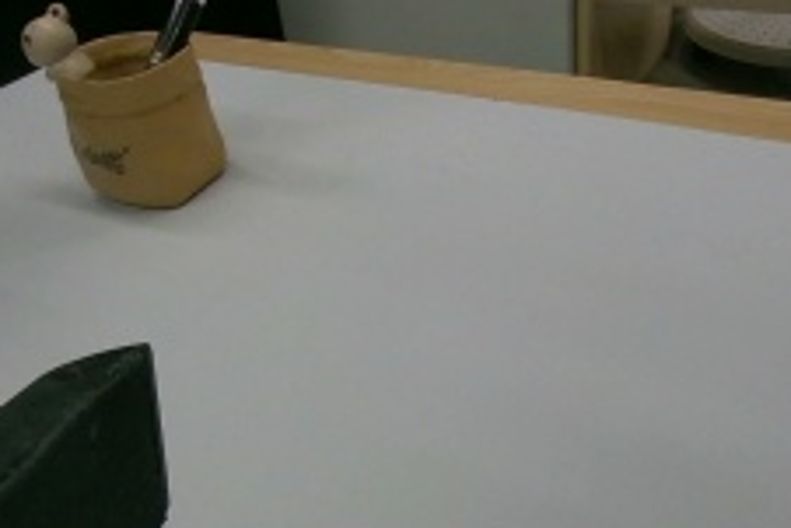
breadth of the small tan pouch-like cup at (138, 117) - 8 cm
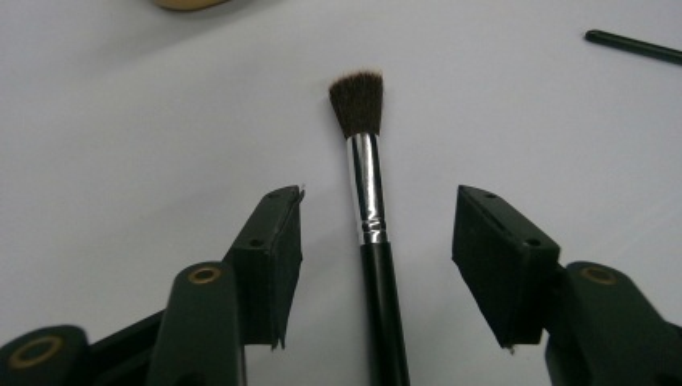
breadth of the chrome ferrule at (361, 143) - 1 cm
